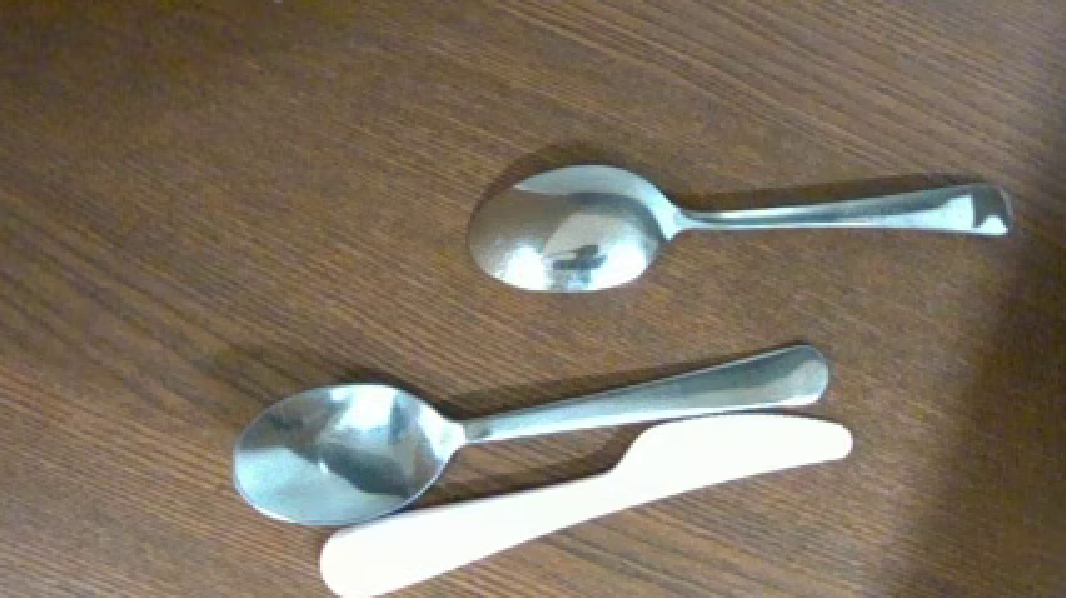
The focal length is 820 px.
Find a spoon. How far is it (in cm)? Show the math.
Position in the image: (569, 233)
Endpoints: (471, 228), (1007, 228)
Size in the image = 1007 - 471 = 536 px
True size: about 19.0 cm
Distance from the camera = focal length * true size / size in the image = 820 * 19.0 / 536 = 29.1 cm
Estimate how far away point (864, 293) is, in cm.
28.1
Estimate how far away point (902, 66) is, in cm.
29.3
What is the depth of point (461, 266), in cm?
26.9
